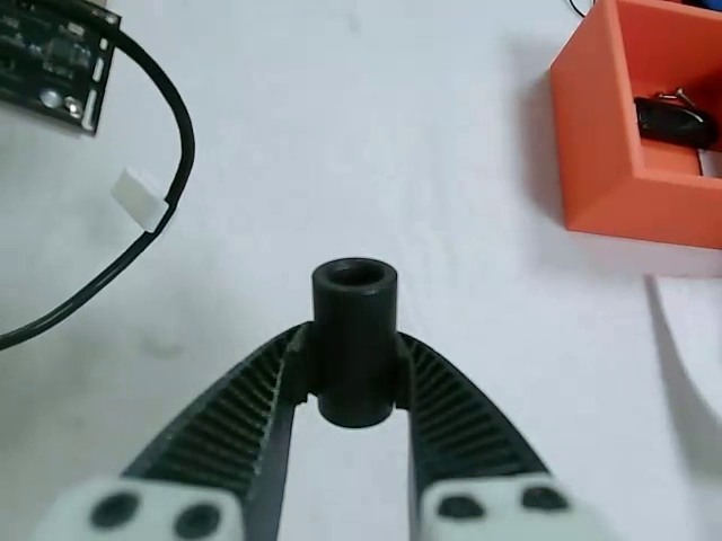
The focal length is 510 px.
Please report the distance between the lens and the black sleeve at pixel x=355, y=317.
Close to 119 millimeters.
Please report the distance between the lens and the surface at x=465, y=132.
Close to 259 millimeters.
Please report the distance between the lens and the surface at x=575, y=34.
Close to 261 millimeters.
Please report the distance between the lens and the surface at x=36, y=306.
Close to 194 millimeters.
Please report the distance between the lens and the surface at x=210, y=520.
Close to 72 millimeters.
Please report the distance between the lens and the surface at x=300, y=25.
Close to 265 millimeters.
